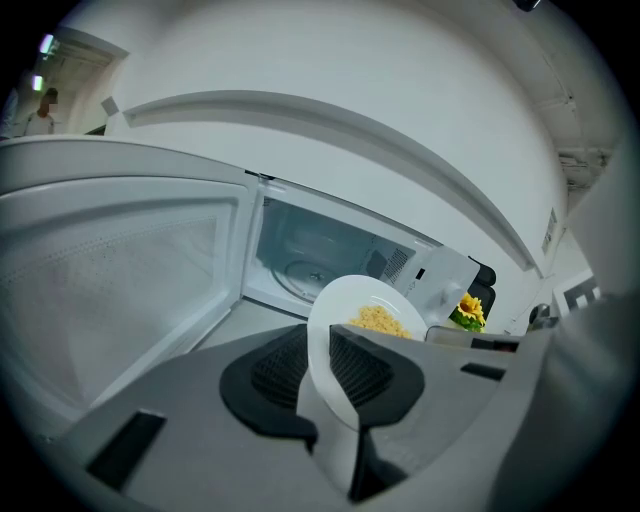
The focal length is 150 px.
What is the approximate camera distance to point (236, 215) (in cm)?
19.3

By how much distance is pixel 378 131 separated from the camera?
67.9 centimetres

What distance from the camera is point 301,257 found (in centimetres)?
49.7

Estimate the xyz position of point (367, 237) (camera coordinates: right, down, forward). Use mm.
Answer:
(165, -57, 501)

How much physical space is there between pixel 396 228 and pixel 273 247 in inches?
14.11

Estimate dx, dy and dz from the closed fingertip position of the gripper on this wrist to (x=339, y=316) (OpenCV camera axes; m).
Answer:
(0.011, 0.004, 0.022)

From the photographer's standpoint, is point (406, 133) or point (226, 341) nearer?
point (226, 341)

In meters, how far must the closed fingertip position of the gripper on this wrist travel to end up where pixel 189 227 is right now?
0.168

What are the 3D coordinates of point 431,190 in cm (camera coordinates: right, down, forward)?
(75.3, -42.8, 83.4)

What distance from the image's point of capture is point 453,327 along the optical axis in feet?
1.108

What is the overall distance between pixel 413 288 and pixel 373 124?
850 millimetres

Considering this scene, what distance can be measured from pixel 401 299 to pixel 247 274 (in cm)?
26.4

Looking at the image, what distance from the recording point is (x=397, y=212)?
0.729 feet

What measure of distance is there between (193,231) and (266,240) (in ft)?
0.934

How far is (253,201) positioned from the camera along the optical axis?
0.701 feet

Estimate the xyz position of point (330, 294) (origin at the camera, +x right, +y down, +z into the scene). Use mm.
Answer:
(11, 38, 138)

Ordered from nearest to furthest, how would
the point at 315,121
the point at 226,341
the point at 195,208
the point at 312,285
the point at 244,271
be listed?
1. the point at 195,208
2. the point at 226,341
3. the point at 244,271
4. the point at 312,285
5. the point at 315,121

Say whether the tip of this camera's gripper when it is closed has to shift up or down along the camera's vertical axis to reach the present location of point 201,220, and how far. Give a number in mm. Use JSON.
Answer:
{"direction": "up", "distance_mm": 91}

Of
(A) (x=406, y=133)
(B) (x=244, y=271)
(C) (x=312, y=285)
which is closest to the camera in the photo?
(B) (x=244, y=271)

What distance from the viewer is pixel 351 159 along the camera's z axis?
0.211 metres

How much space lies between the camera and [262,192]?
0.225m

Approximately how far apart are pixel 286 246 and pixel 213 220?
0.362 meters

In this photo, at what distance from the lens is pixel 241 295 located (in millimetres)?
293

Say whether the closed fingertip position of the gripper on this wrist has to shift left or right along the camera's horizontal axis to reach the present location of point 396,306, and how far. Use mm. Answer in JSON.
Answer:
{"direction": "right", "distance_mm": 80}

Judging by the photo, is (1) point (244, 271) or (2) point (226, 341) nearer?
(2) point (226, 341)

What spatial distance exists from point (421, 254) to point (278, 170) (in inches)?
11.04

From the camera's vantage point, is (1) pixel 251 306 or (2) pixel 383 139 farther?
(2) pixel 383 139
